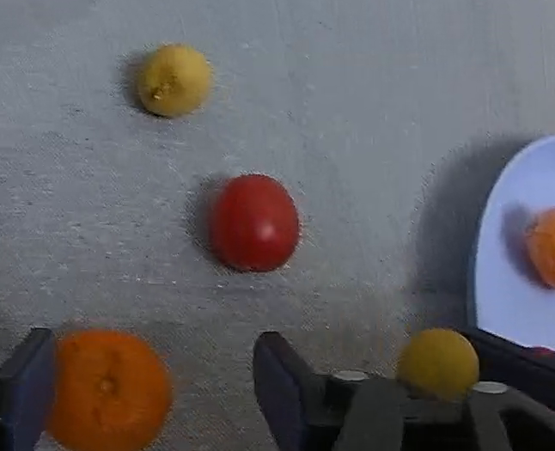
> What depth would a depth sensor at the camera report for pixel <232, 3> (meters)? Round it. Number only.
0.27
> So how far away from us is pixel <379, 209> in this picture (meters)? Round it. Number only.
0.26
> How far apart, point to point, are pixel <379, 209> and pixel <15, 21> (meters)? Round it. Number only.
0.16
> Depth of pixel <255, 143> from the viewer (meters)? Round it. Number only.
0.25
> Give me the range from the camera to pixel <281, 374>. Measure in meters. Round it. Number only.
0.12
